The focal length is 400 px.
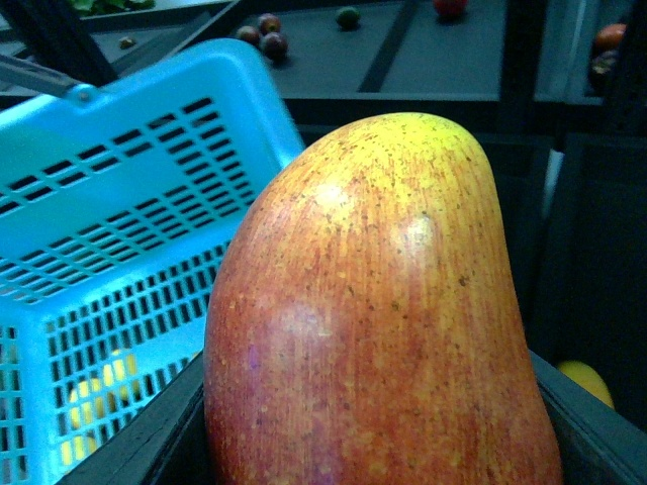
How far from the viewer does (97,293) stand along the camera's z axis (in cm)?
41.6

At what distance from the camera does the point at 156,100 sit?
293mm

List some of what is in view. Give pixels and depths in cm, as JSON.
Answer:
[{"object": "red-to-yellow mango", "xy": [379, 304], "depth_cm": 6.0}, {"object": "basket wall", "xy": [112, 254], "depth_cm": 40.0}]

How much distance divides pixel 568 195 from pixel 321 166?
1.937 feet

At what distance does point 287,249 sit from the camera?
0.215ft

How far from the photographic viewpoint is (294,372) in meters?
0.06

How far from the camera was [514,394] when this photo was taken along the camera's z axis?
63 mm

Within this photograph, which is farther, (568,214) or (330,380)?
(568,214)

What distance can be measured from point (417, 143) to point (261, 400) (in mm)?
50

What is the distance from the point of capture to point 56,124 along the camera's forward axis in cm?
28.2

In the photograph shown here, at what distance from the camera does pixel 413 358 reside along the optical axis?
0.192ft

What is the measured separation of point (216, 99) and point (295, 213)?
0.27 m

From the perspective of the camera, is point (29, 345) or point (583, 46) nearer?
point (29, 345)

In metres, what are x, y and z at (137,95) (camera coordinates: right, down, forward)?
(-0.133, -0.109, 0.286)

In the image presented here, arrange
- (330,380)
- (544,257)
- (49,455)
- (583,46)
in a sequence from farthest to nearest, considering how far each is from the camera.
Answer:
(583,46)
(544,257)
(49,455)
(330,380)

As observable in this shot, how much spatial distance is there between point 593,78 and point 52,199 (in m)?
0.90

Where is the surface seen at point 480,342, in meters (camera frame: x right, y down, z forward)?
(0.024, 0.014, 0.061)

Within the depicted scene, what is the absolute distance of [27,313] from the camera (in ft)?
1.33
